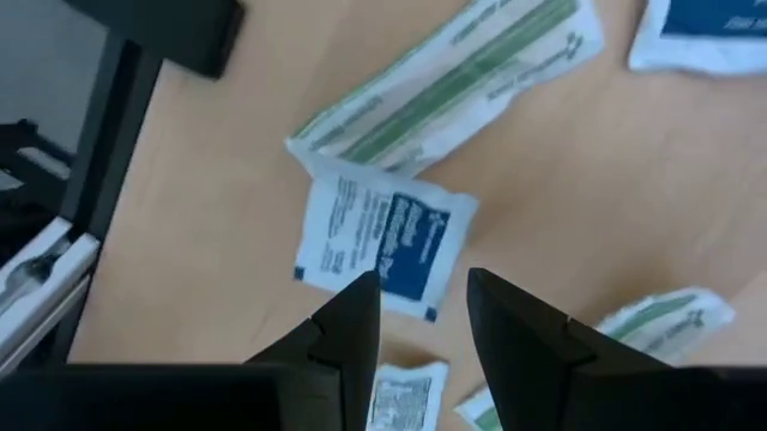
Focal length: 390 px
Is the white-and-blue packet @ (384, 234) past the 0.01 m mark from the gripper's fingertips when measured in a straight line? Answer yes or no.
Yes.

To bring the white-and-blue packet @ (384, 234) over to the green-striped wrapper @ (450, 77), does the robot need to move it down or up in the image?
Up.

